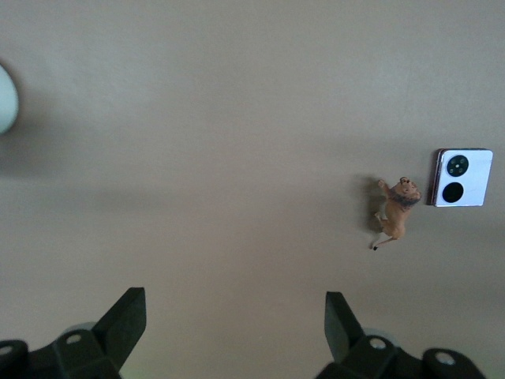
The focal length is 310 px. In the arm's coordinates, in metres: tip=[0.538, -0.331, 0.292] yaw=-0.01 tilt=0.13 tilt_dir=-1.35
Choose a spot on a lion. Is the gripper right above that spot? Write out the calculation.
Lion: pixel (404, 195)
Spot straight below the gripper: (241, 192)
Offset right in the picture ≈ 0.210 m
Offset up in the picture ≈ 0.005 m
Picture right, in the arm's axes = (cos(yaw), sin(yaw)) = (cos(-0.01), sin(-0.01)) = (1.000, -0.010)
Picture up, in the arm's axes = (-sin(yaw), cos(yaw)) = (0.010, 1.000)
Move = offset right × picture right + offset up × picture up = 0.210 × (1.000, -0.010) + 0.005 × (0.010, 1.000) = (0.210, 0.003) m
New position = tip + move = (0.538, -0.331) + (0.210, 0.003) = (0.748, -0.328) m
Distance to move = √(0.210² + 0.003²) = 0.210 m
Lined up (within 0.02 m)? 0.210 ≥ 0.02, so no
